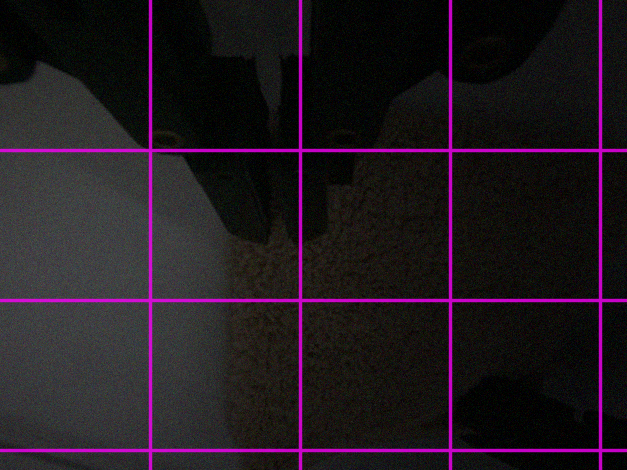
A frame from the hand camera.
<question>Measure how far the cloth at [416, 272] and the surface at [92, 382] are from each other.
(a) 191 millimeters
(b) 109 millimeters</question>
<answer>b</answer>
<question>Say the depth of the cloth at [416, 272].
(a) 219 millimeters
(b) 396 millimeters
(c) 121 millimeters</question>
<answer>c</answer>
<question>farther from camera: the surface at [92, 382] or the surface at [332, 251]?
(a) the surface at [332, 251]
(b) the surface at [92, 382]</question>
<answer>b</answer>
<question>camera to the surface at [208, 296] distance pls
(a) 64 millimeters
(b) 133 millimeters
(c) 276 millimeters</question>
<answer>b</answer>
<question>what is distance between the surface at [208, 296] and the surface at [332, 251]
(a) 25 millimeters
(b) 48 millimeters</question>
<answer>b</answer>
